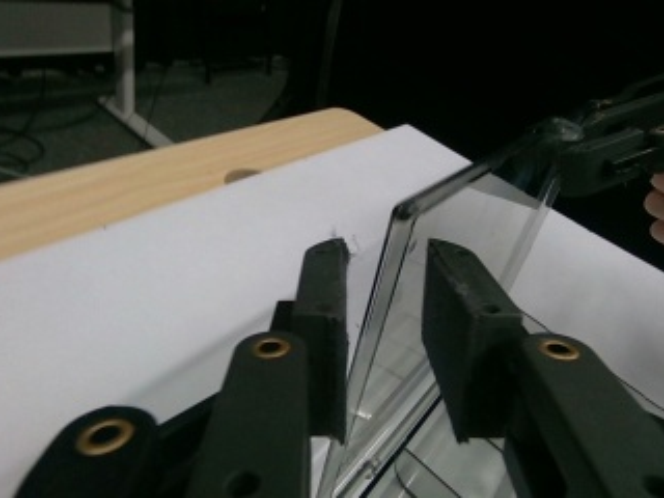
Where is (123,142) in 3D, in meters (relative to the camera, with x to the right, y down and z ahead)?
(-0.736, -0.378, 1.610)

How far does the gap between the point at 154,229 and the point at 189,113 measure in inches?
67.99

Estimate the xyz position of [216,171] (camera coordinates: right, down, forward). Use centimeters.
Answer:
(-10.7, -7.3, 42.5)

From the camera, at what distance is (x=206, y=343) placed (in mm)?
253

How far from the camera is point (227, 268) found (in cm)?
30.1

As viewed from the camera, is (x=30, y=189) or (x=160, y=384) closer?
(x=160, y=384)

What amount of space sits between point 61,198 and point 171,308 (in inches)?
5.96

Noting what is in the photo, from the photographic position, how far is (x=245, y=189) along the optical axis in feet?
1.23

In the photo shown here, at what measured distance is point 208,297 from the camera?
0.28 meters

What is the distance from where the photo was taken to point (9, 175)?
4.380ft

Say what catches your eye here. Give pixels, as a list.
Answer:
- lid (467, 223)

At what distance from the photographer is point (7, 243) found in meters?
0.30

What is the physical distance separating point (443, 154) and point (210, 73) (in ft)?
6.51

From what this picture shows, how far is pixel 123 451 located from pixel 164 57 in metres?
2.39

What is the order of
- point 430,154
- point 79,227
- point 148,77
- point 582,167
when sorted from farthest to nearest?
point 148,77 > point 430,154 > point 79,227 > point 582,167

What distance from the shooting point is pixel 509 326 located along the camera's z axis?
0.241 ft

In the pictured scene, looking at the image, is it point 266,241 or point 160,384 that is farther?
point 266,241

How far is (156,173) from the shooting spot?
1.306ft
